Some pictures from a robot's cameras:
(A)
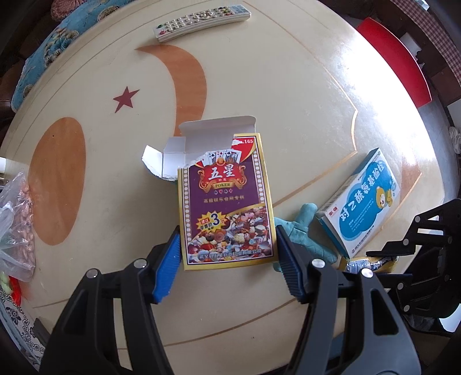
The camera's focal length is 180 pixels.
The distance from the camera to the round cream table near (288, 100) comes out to 168 mm.
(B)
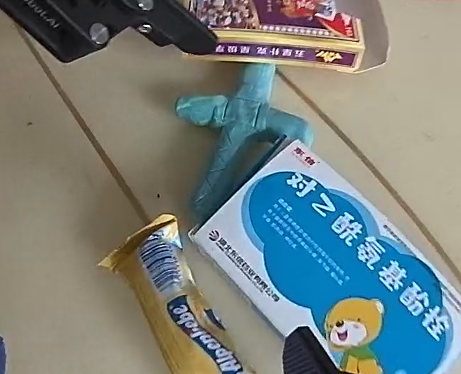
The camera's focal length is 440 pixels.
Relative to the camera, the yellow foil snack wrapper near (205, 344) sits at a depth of 146 mm.
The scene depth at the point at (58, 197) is 212 mm.
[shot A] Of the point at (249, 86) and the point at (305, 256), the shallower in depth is the point at (305, 256).
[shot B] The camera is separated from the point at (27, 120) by 236 mm.
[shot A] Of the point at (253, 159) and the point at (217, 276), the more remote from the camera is the point at (217, 276).
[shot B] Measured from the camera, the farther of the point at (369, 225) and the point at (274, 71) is the point at (274, 71).
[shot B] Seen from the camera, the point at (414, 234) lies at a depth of 186 mm.
